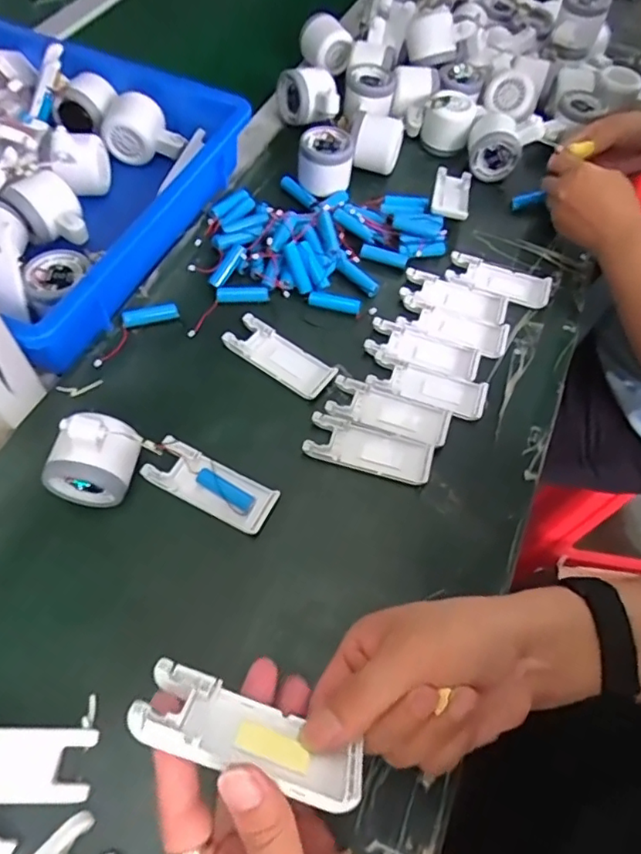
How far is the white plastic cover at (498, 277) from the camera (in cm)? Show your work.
Edge pixels: (446, 271), (549, 300)
True span ≈ 10.9 cm
Span in pixels = √((549 - 446)² + (300 - 271)²) = 107 px
Focal length ≈ 560 px
Depth = focal length × true span / span in pixels = 560 × 10.9 / 107 = 57.0 cm
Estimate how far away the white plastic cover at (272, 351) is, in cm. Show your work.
Edge pixels: (226, 332), (321, 391)
True span ≈ 10.1 cm
Span in pixels = √((321 - 226)² + (391 - 332)²) = 112 px
Depth = focal length × true span / span in pixels = 560 × 10.1 / 112 = 50.5 cm
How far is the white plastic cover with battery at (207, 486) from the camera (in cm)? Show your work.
Edge pixels: (142, 465), (262, 526)
True span ≈ 10.5 cm
Span in pixels = √((262 - 142)² + (526 - 465)²) = 135 px
Depth = focal length × true span / span in pixels = 560 × 10.5 / 135 = 43.6 cm
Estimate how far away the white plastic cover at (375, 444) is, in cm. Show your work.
Edge pixels: (303, 441), (429, 478)
True span ≈ 10.9 cm
Span in pixels = √((429 - 303)² + (478 - 441)²) = 131 px
Depth = focal length × true span / span in pixels = 560 × 10.9 / 131 = 46.6 cm
